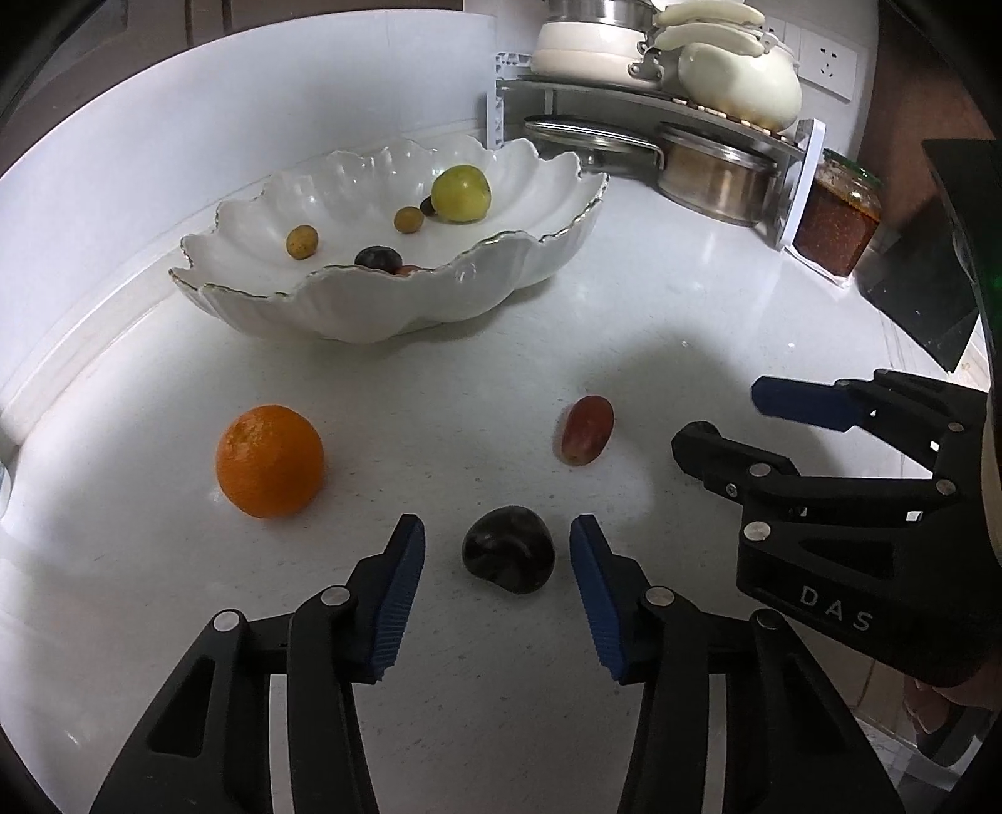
The dark fruit apiece is approximately 2.9 cm in width.
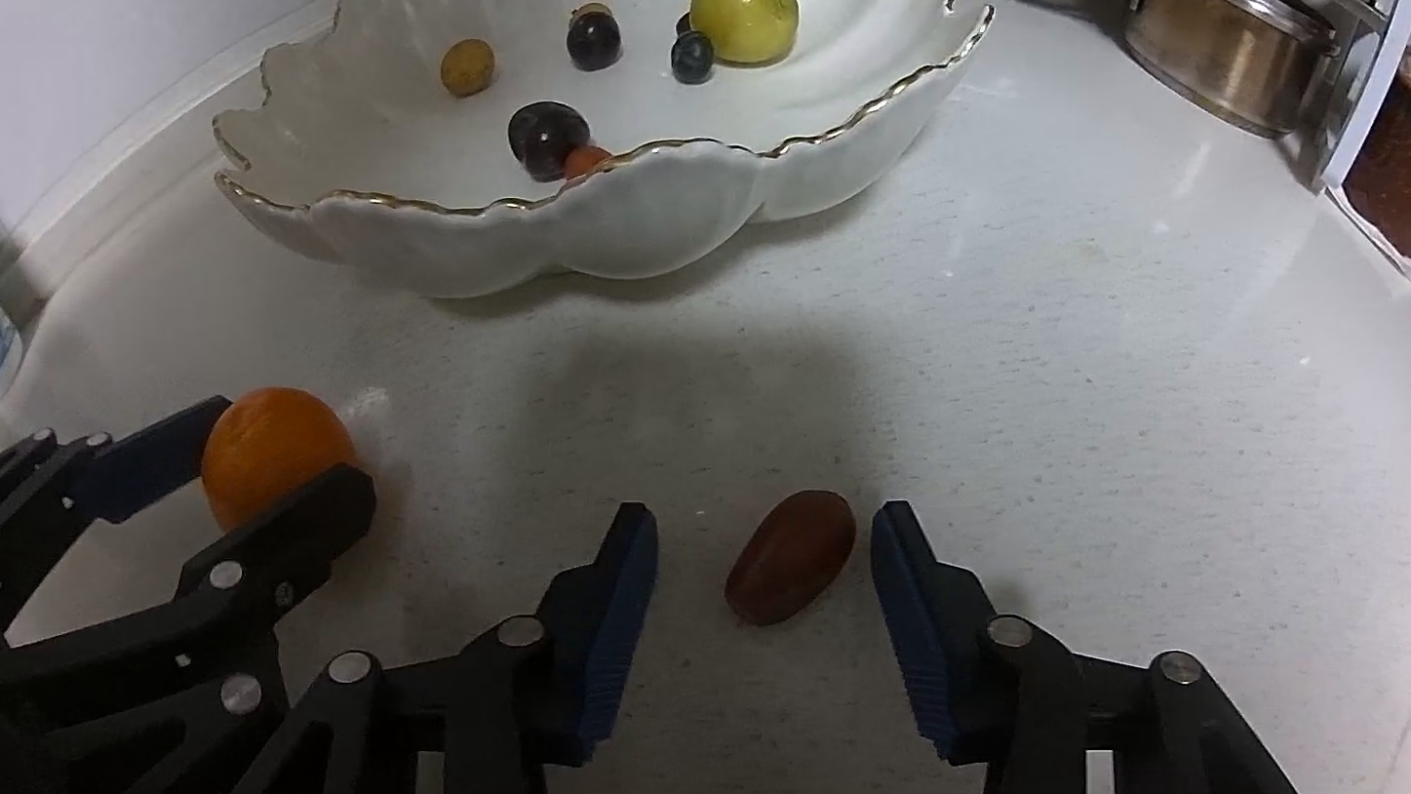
The brown-red date is approximately 1.9 cm in width.
